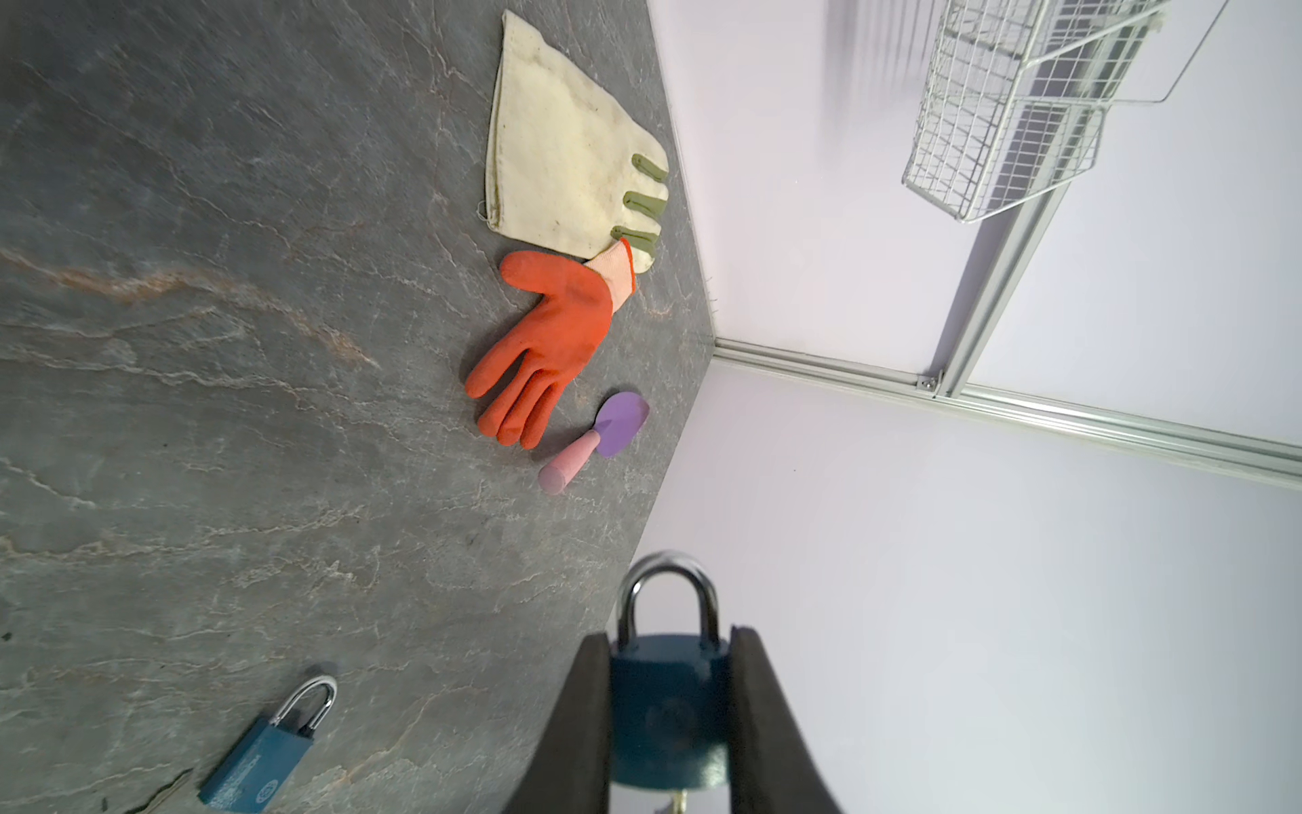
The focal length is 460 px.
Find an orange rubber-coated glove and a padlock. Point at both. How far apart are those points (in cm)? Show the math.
Orange rubber-coated glove: pixel (558, 334), depth ≈ 38.3 cm
Padlock: pixel (255, 770), depth ≈ 23.9 cm
Offset in the image plane ≈ 26.6 cm
Depth offset = 38.3 − 23.9 = 14.4 cm
Straight-line distance = √(offset in the image plane² + depth offset²) = √(26.6² + 14.4²) = 30.2 cm
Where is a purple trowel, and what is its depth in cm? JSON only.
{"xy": [621, 416], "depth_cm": 54.0}
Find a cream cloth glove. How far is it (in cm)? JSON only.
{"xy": [576, 173], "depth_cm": 38.2}
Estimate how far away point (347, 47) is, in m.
0.223
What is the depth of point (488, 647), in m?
0.420
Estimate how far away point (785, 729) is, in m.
0.069
